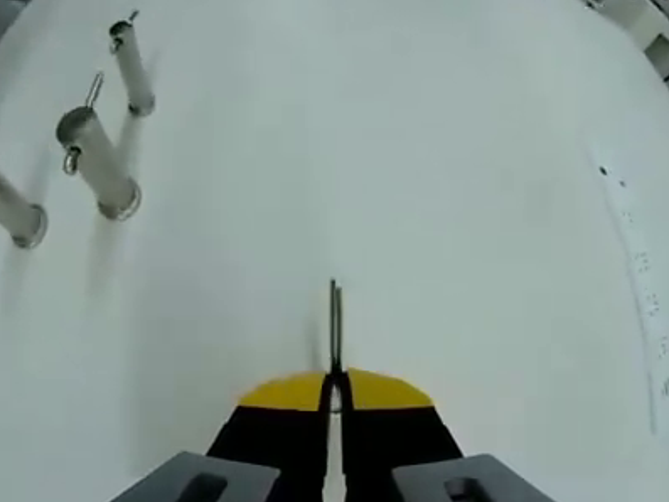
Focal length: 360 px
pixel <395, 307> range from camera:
180 mm.
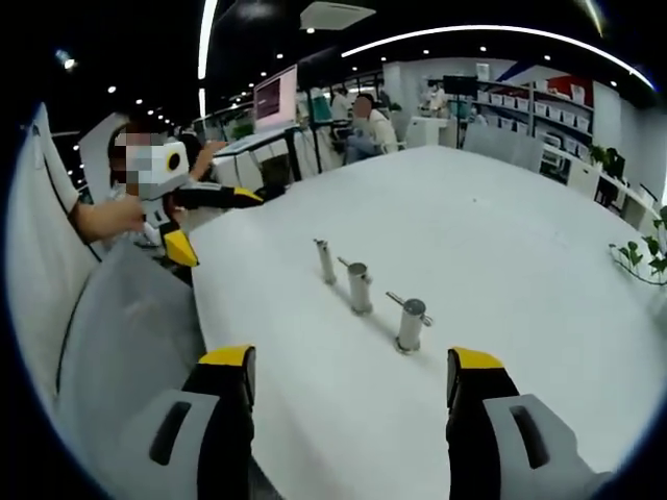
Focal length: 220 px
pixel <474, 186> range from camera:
521 mm.
